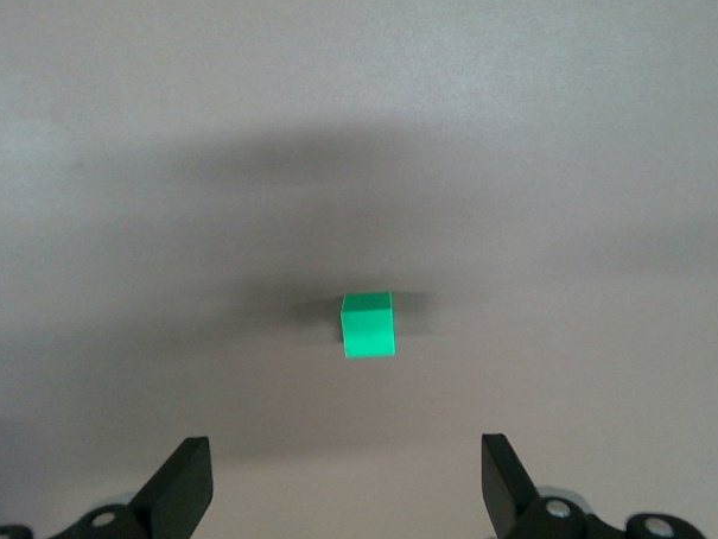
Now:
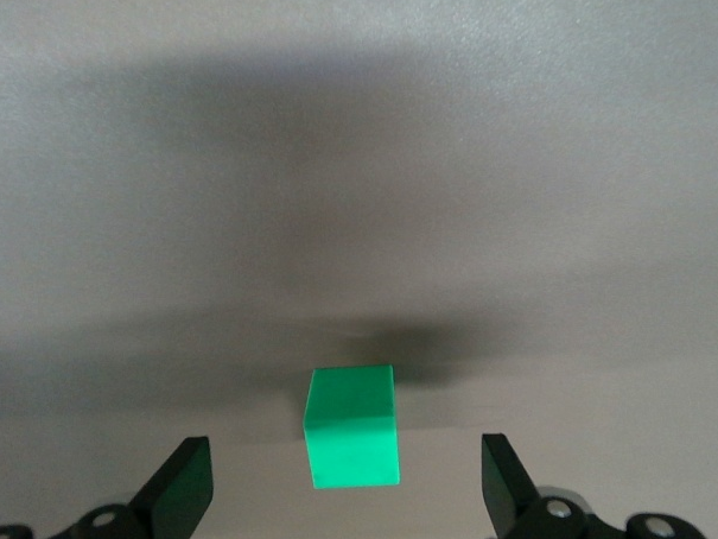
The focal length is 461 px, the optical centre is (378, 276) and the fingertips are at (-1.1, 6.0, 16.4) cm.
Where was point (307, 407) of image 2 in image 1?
[342, 309]
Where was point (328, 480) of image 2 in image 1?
[353, 351]
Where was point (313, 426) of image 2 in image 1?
[348, 311]
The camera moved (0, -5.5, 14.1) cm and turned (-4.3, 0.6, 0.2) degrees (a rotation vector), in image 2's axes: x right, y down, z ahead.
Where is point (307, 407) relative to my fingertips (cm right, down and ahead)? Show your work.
In image 1: (342, 309)
Lens distortion: small
Without the rotation = (342, 309) rotated by (4.3, -0.6, -0.2) degrees = (337, 274)
Shift in y = 274 - 407 = -133 px
Pixels from centre = 274 - 276 = -2 px
Depth = (focal length × move down - pixels from centre × move ahead) / shift = (461 × (-5.5) - (-2) × 14.1) / (-133) = (-2535.5 - (-28.2)) / (-133) = -2507.3 / (-133) = 18.9 cm
Right of the camera = (x - centre x) × depth / focal length = (307 - 378) × 18.9 / 461 = -2.9 cm
Down from the camera = (y - centre y) × depth / focal length = (407 - 276) × 18.9 / 461 = 5.4 cm
From the fingertips = (right, down, depth) - fingertips = (-2.9, 5.4, 18.9) - (-1.1, 6.0, 16.4) = (-1.8, -0.6, 2.5) cm
Would closing now pinch that exact spot? no
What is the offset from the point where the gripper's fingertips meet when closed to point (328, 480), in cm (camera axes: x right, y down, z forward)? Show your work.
In image 1: (353, 351)
Lens distortion: small
Without the rotation = (353, 351) rotated by (4.3, -0.6, -0.2) degrees = (349, 316)
Shift in y = 316 - 480 = -164 px
Pixels from centre = 316 - 276 = 40 px
Depth = (focal length × move down - pixels from centre × move ahead) / shift = (461 × (-5.5) - 40 × 14.1) / (-164) = (-2535.5 - 564) / (-164) = -3099.5 / (-164) = 18.9 cm
Right of the camera = (x - centre x) × depth / focal length = (328 - 378) × 18.9 / 461 = -2.0 cm
Down from the camera = (y - centre y) × depth / focal length = (480 - 276) × 18.9 / 461 = 8.4 cm
From the fingertips = (right, down, depth) - fingertips = (-2.0, 8.4, 18.9) - (-1.1, 6.0, 16.4) = (-0.9, 2.4, 2.5) cm
Would closing now pinch that exact spot? no
